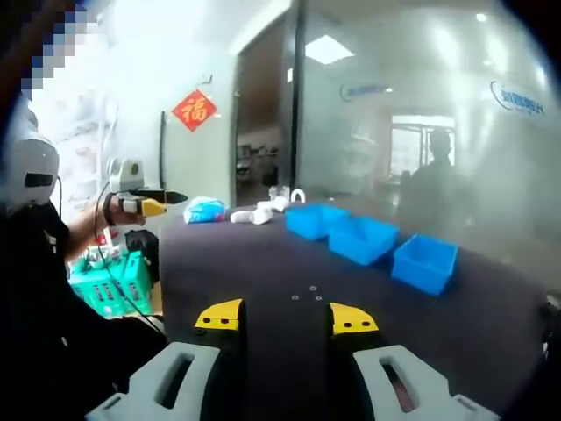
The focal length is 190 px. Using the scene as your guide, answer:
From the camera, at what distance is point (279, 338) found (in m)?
0.185

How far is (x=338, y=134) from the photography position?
0.748 m

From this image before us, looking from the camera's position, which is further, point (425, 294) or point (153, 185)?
point (153, 185)

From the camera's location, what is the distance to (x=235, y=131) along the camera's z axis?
1.657m

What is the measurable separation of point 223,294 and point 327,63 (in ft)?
3.358

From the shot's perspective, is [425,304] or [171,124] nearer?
[425,304]

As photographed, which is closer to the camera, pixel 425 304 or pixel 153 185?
pixel 425 304

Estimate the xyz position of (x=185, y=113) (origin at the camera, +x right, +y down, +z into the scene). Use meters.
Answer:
(-0.988, -0.966, 1.347)

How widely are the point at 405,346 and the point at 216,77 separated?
7.068 feet

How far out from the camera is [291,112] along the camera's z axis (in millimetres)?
907

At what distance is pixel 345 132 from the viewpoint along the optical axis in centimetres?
71.7

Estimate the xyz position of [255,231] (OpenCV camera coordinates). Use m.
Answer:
(-0.099, 0.042, 0.523)

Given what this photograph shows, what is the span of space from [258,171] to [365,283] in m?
1.387

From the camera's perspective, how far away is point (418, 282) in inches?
10.19

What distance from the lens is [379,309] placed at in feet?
0.744

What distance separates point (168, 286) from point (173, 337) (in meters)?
0.119

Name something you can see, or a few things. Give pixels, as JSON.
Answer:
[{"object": "bins", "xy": [364, 239]}]

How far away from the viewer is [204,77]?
1308mm
